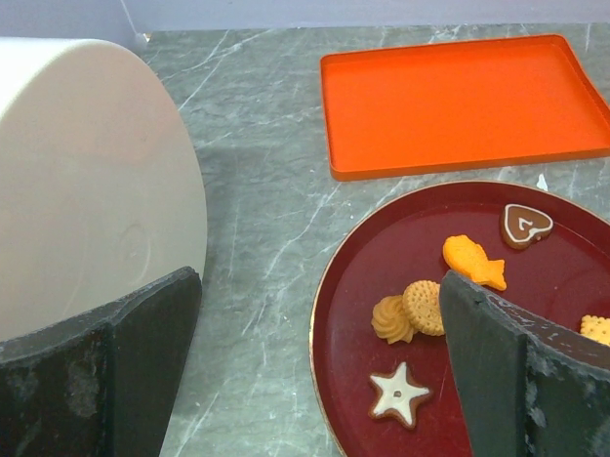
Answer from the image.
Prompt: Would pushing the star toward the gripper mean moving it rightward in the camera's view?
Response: No

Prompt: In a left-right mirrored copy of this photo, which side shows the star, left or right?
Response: Left

